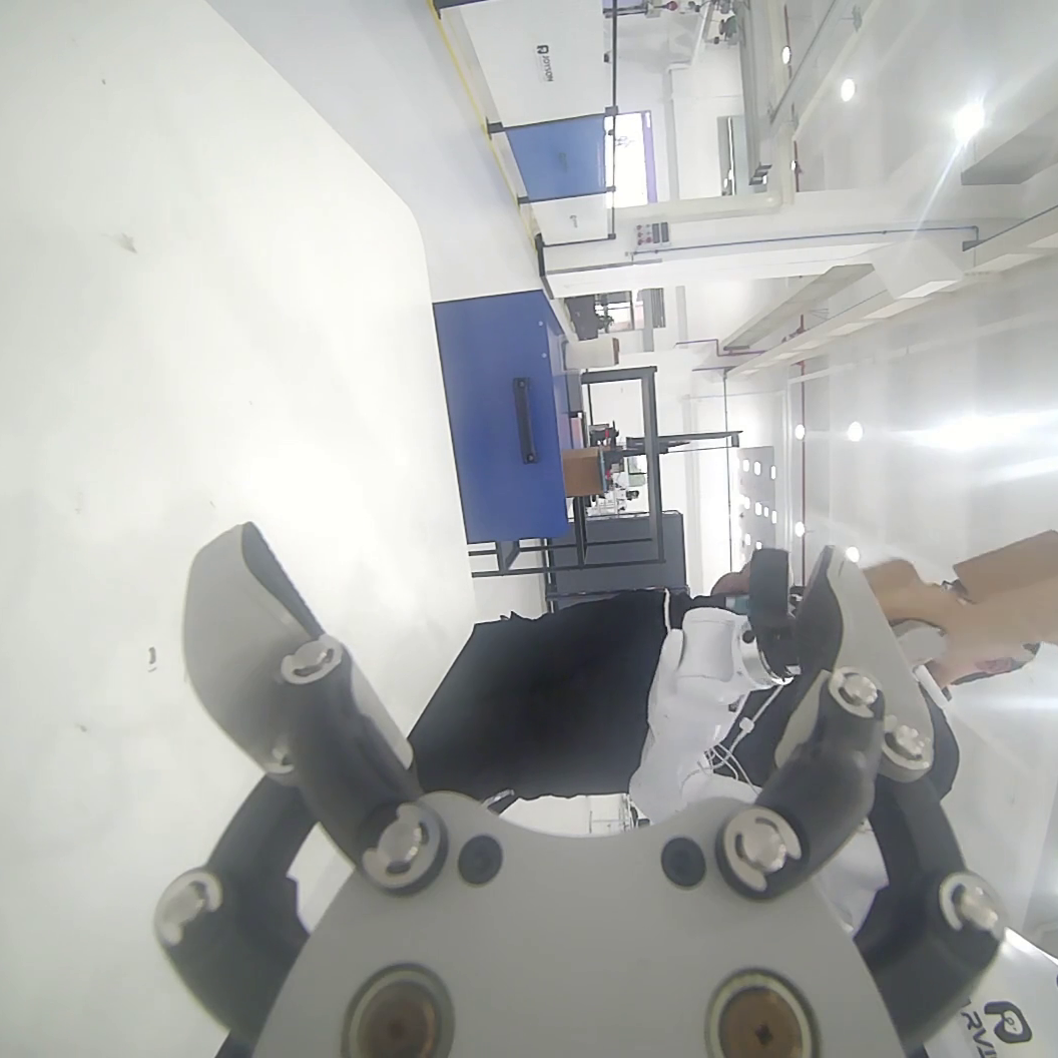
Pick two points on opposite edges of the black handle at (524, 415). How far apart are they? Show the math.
Physical span ~ 13.7 cm
Edge pixels: (521, 377), (529, 463)
Span in pixels = sqrt((529 - 521)**2 + (463 - 377)**2) = 86 px
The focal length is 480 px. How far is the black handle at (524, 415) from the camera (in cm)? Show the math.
Distance = focal length * physical span / span in pixels = 480 * 13.7 / 86 = 76.5 cm
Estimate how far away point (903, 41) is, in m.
3.960
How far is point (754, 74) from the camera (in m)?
5.104
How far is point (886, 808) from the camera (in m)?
0.078
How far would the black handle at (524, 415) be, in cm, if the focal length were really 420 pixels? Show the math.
Distance = focal length * physical span / span in pixels = 420 * 13.7 / 86 = 66.9 cm
